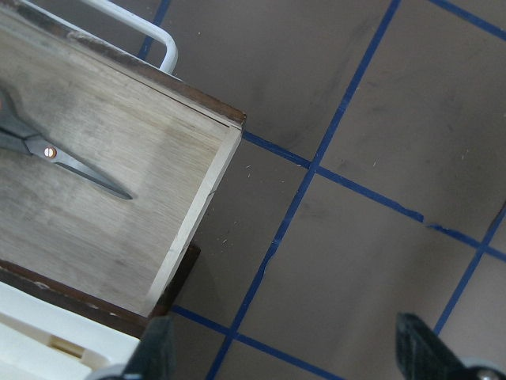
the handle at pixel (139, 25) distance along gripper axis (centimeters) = 14.9
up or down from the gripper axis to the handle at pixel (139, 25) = up
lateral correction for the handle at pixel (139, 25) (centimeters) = 10.5 to the left
